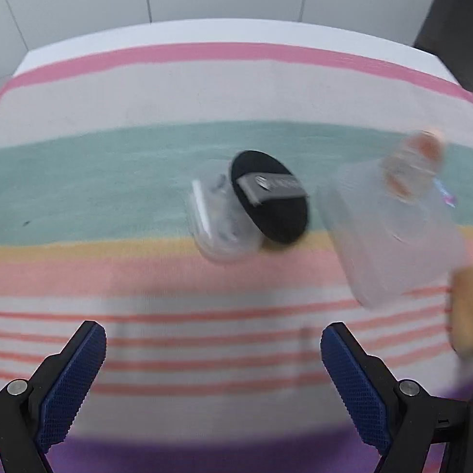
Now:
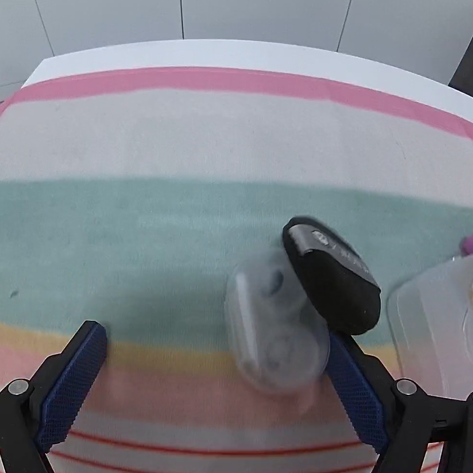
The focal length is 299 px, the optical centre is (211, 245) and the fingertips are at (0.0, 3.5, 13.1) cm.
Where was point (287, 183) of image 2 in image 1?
[232, 121]
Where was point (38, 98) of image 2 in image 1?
[30, 83]
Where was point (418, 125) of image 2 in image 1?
[352, 73]
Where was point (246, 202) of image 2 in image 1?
[200, 136]
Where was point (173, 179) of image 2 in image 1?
[144, 127]
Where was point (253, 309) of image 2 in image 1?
[205, 200]
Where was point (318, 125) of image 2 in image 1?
[259, 79]
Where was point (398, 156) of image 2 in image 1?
[328, 96]
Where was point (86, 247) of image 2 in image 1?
[82, 182]
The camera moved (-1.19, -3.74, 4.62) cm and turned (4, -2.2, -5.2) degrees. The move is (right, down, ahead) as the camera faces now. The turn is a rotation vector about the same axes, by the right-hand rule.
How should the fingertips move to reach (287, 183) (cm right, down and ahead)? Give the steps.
Same point in image 1: (232, 121)
Lens distortion: too large to triangulate
Estimated depth ≈ 15.4 cm
Right of the camera ≈ 4.1 cm
Down from the camera ≈ -3.3 cm
From the fingertips = (right, down, depth) - fingertips = (4.1, -3.3, 15.4) - (0.0, 3.5, 13.1) = (4.1, -6.8, 2.3) cm
Would closing now pinch that exact spot? no
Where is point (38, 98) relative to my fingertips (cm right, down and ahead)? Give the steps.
Same point in image 1: (30, 83)
Lens distortion: too large to triangulate
Estimated depth ≈ 19.4 cm
Right of the camera ≈ -14.3 cm
Down from the camera ≈ -12.1 cm
From the fingertips = (right, down, depth) - fingertips = (-14.3, -12.1, 19.4) - (0.0, 3.5, 13.1) = (-14.3, -15.6, 6.3) cm
Would closing now pinch that exact spot? no
